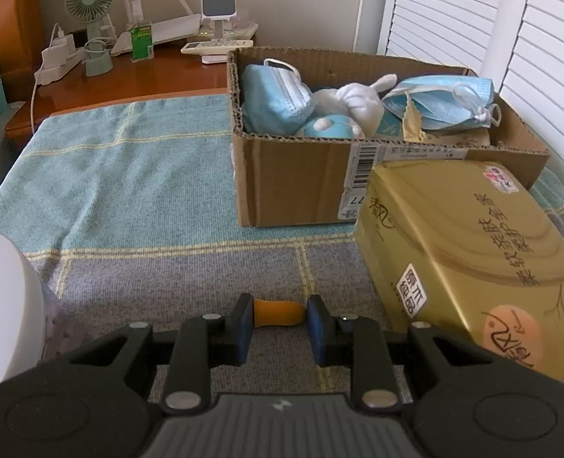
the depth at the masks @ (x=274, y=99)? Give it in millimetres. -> 188
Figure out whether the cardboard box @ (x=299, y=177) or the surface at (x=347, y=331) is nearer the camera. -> surface at (x=347, y=331)
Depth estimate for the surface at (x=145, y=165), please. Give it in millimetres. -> 248
